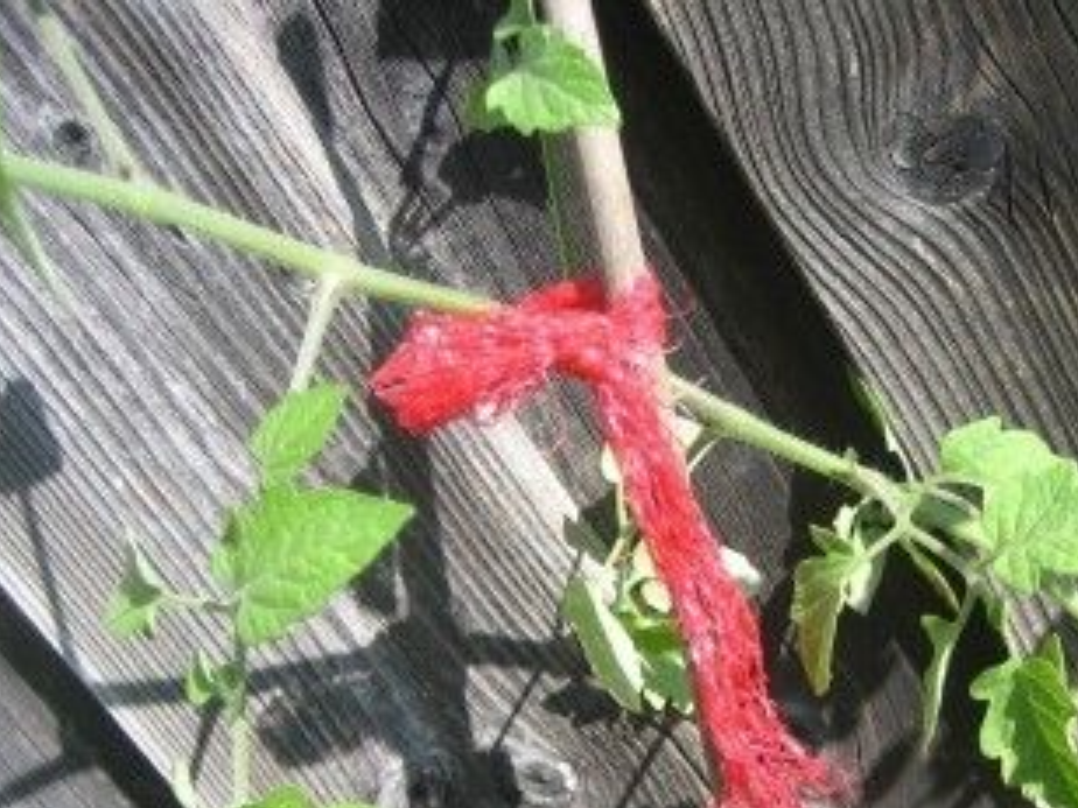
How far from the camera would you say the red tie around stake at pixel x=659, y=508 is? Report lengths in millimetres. 709 millimetres
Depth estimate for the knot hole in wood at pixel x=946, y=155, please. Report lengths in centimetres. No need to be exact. 75 centimetres
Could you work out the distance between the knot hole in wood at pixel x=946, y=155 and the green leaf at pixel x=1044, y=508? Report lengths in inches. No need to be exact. 4 inches
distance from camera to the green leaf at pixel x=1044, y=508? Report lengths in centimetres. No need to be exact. 70 centimetres
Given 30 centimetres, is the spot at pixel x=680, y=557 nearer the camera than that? no
